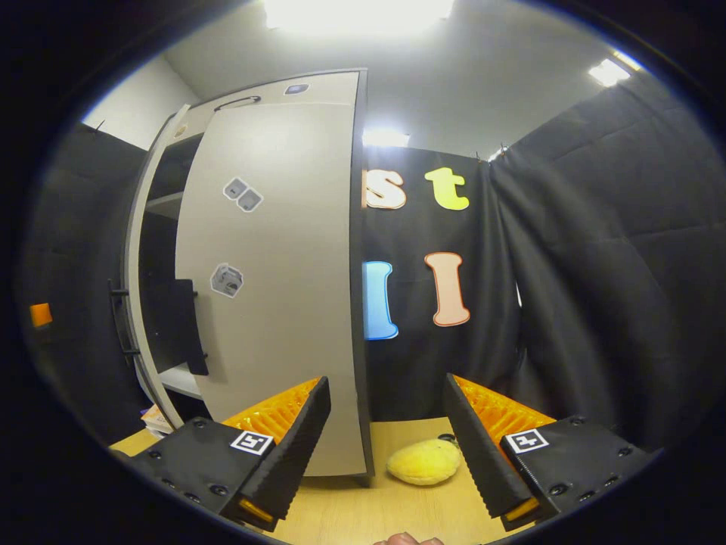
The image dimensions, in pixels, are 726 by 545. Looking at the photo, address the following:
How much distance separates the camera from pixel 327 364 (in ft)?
1.051

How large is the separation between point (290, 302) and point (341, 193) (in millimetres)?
183

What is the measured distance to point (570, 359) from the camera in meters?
0.535

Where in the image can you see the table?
(393,515)

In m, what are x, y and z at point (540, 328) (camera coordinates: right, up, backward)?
(0.670, -0.240, -0.713)

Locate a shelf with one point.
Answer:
(179, 382)

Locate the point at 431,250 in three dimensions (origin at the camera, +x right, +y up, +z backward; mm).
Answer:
(268, 101, -914)

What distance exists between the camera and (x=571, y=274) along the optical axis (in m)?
0.581

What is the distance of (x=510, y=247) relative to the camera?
0.914m

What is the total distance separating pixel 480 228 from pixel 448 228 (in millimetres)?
178

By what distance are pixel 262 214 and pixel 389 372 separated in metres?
0.753

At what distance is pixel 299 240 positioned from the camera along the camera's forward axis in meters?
0.314

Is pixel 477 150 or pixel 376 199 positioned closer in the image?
pixel 376 199

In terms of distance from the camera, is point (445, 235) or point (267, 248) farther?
point (445, 235)

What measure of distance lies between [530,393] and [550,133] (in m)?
1.228

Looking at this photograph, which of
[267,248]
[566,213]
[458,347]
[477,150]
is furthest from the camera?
[477,150]

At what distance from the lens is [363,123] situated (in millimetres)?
324

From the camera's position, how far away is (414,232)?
3.024 feet

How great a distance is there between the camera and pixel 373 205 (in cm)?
92.0
